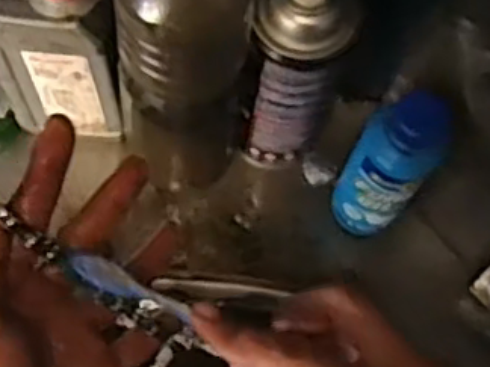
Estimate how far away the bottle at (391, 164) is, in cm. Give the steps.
Endpoints: (442, 98), (336, 225)
Real size ~ 10.7 cm
Apparent size = sqrt((442 - 336)**2 + (225 - 98)**2) = 165 px
Focal length ~ 870 px
Depth = focal length * real size / apparent size = 870 * 10.7 / 165 = 56.4 cm
